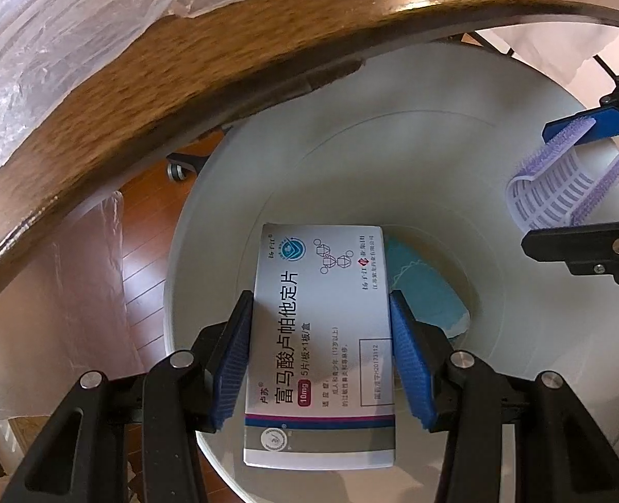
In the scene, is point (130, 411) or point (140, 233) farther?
point (140, 233)

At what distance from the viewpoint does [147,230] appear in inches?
43.90

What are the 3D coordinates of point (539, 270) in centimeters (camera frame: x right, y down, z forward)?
(17.9, 1.9, 20.1)

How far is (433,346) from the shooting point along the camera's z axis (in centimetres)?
8.7

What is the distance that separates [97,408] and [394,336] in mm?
97

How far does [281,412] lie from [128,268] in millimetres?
1197

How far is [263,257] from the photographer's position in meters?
0.12

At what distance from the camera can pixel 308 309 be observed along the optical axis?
0.12 meters

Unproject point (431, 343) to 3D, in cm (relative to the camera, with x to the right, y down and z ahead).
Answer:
(3.6, 2.8, 8.8)

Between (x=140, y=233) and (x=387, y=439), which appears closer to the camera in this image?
(x=387, y=439)

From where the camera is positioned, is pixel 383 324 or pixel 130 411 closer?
pixel 130 411

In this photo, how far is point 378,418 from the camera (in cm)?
9.6

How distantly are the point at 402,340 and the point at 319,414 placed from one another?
3.7 centimetres

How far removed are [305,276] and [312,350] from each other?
28 millimetres

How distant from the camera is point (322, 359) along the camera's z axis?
0.351 ft

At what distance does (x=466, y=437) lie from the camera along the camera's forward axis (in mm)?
52

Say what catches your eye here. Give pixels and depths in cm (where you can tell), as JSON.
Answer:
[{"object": "white medicine box", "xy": [322, 342], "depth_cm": 11.0}, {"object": "white bin", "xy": [529, 342]}]

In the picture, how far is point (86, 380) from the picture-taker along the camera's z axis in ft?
0.22
